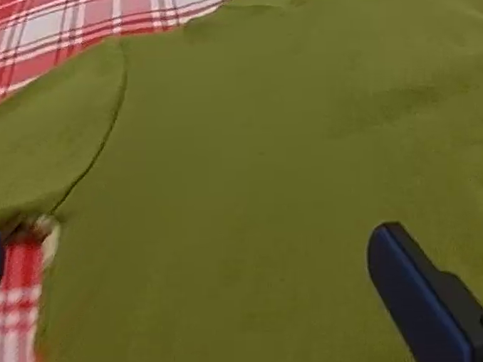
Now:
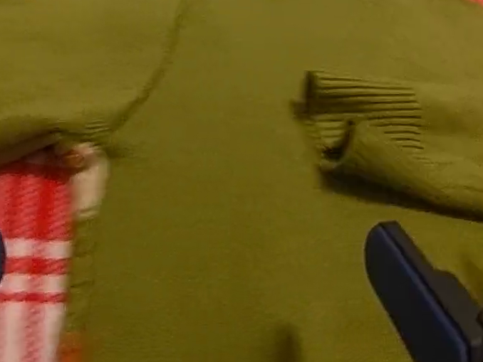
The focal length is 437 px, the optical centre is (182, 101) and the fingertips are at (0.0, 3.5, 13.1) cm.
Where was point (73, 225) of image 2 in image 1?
[42, 274]
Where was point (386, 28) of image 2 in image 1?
[322, 31]
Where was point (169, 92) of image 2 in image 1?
[107, 161]
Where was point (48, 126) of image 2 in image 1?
[15, 210]
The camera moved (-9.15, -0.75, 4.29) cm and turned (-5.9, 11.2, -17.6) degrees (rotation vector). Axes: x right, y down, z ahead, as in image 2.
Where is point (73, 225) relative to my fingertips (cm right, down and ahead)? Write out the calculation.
Same point in image 1: (42, 274)
Lens distortion: too large to triangulate
Depth by eye ≈ 14.6 cm
Right of the camera ≈ -3.8 cm
Down from the camera ≈ 4.4 cm
From the fingertips = (right, down, depth) - fingertips = (-3.8, 4.4, 14.6) - (0.0, 3.5, 13.1) = (-3.8, 0.9, 1.5) cm
Between the fingers? maybe
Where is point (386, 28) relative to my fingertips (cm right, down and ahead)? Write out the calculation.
Same point in image 1: (322, 31)
Lens distortion: too large to triangulate
Depth by eye ≈ 27.8 cm
Right of the camera ≈ 14.2 cm
Down from the camera ≈ -5.1 cm
From the fingertips = (right, down, depth) - fingertips = (14.2, -5.1, 27.8) - (0.0, 3.5, 13.1) = (14.2, -8.6, 14.7) cm
Between the fingers? no
